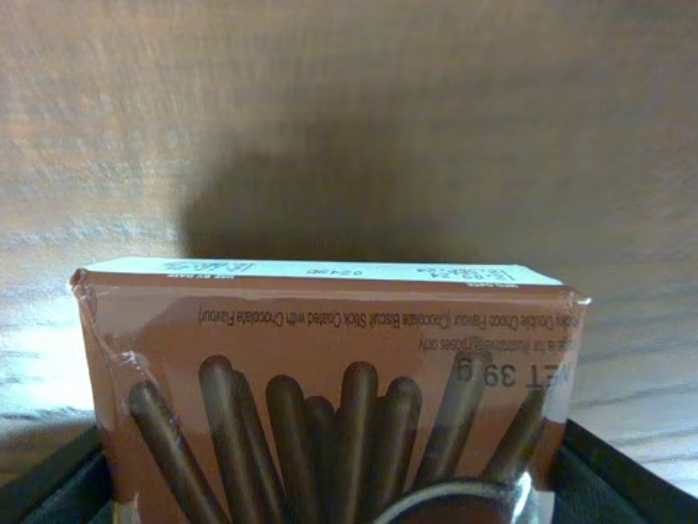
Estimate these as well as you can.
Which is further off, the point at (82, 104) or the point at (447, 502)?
The point at (82, 104).
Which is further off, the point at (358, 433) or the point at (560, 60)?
The point at (560, 60).
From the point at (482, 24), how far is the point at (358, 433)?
Roughly 8.0 centimeters.
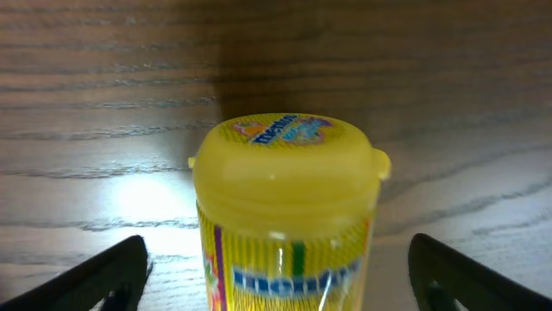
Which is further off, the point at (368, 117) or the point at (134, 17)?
The point at (368, 117).
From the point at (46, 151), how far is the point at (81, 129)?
Roughly 1.8 centimeters.
